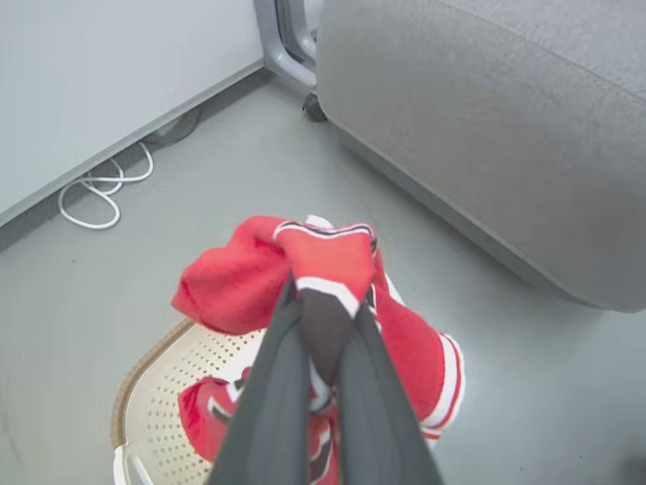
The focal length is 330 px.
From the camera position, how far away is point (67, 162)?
1.851 feet

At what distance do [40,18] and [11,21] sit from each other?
3.4 cm

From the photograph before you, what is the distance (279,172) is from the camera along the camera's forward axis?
25.70 inches

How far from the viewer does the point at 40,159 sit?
530mm

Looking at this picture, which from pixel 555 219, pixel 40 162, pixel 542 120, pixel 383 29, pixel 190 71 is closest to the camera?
pixel 542 120

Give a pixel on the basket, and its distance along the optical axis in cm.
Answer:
[168,397], 38.3 cm

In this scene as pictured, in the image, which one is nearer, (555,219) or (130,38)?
(555,219)

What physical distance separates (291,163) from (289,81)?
211 mm

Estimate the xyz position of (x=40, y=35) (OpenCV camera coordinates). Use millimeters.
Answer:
(-390, -286, 429)

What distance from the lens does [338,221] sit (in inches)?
23.13

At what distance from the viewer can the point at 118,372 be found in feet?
1.591

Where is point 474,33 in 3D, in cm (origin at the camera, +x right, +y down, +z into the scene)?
(15.0, -20.7, 30.8)

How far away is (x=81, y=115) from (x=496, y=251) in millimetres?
687

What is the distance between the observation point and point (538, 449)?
0.407m

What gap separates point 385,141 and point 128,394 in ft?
1.443

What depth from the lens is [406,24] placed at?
1.143ft

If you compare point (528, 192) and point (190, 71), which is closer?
point (528, 192)

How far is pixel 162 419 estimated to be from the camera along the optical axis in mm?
371

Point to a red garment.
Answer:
(309, 263)
